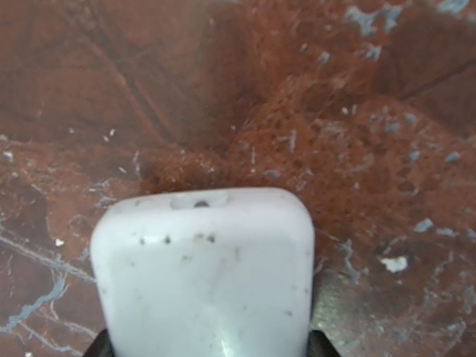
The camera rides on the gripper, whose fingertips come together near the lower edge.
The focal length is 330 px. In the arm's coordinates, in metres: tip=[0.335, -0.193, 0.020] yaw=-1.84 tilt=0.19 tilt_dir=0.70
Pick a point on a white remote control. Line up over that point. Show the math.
White remote control: pixel (202, 303)
Where the gripper would land: (213, 353)
Gap right in the picture ~ -0.002 m
Gap up in the picture ~ 0.024 m
Picture right, in the arm's axes = (cos(yaw), sin(yaw)) = (cos(-1.84), sin(-1.84)) = (-0.266, -0.964)
Picture up, in the arm's axes = (-sin(yaw), cos(yaw)) = (0.964, -0.266)
Move = gap right * picture right + gap up * picture up = -0.002 * (-0.266, -0.964) + 0.024 * (0.964, -0.266) = (0.024, -0.004) m
New position = tip + move = (0.335, -0.193) + (0.024, -0.004) = (0.359, -0.197) m
Length of the move = sqrt(0.024**2 + (-0.004)**2) = 0.024 m
Already lined up (within 0.02 m)? 0.024 >= 0.02, so no
